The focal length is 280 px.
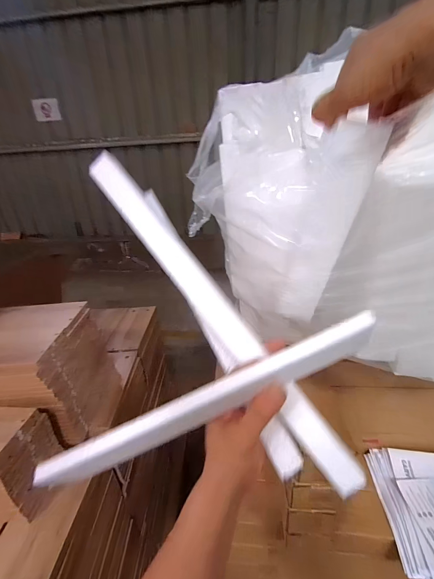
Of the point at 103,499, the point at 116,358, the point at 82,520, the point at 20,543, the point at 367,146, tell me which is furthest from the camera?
the point at 116,358

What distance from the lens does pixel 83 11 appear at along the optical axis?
0.60 meters

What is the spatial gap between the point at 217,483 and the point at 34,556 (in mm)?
519

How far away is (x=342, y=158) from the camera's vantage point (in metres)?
0.26

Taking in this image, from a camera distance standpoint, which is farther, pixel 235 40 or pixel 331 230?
pixel 235 40

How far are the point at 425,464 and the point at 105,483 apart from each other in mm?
764

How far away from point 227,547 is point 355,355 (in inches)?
9.73

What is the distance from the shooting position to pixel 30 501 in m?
0.56

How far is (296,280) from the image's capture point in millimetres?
322

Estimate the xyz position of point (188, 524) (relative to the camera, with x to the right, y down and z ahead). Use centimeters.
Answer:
(-2.6, 21.2, 25.1)

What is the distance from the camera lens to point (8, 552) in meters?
0.51

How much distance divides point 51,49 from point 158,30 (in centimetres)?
25.5

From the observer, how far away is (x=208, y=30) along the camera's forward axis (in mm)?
599

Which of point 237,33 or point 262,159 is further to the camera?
point 237,33

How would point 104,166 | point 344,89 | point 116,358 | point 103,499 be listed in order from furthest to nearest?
point 116,358, point 103,499, point 104,166, point 344,89

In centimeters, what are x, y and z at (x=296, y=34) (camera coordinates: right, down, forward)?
(17.6, -56.3, 61.7)

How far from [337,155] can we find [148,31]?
24.81 inches

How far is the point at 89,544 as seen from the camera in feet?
2.04

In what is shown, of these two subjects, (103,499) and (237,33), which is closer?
(237,33)

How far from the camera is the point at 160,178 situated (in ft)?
2.50

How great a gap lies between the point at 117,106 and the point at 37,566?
0.95m

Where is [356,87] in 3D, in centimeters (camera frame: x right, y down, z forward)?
(10.7, -15.5, 21.4)

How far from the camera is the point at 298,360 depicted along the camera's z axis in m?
0.21
